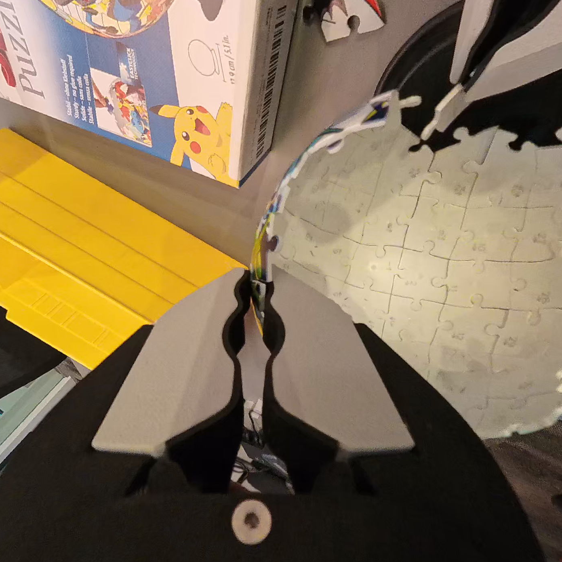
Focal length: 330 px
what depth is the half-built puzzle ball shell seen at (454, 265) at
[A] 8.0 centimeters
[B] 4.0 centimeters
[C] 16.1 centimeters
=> C
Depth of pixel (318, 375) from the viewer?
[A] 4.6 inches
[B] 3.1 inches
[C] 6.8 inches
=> B
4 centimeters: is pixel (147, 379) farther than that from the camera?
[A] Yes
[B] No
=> A
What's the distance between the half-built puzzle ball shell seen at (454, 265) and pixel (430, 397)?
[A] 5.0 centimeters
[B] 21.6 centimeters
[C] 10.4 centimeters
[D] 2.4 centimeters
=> C
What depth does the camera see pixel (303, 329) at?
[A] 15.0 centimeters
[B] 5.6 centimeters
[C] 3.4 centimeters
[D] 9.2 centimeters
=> D
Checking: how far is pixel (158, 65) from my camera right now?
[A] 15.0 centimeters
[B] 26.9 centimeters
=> A
